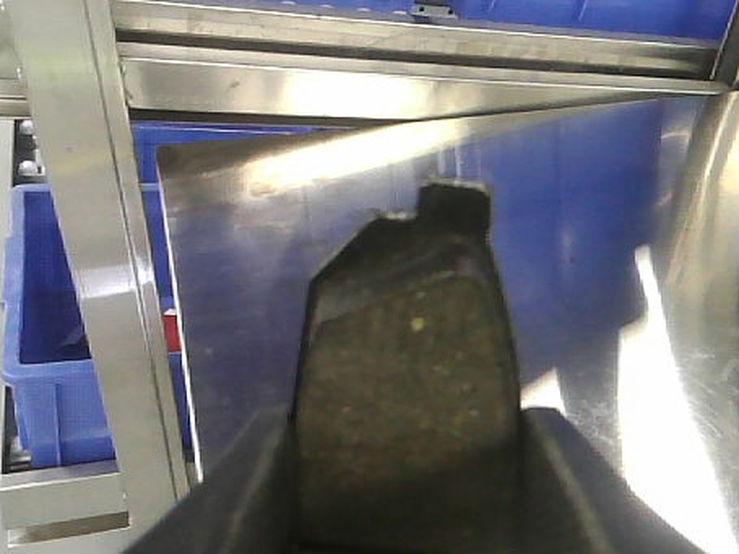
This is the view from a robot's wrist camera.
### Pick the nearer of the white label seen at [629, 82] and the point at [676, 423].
Can't see any white label

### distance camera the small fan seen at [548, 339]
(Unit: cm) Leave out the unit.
No small fan in this image

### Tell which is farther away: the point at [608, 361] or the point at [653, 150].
point at [653, 150]

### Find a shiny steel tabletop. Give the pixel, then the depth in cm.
[723, 312], 49.9 cm

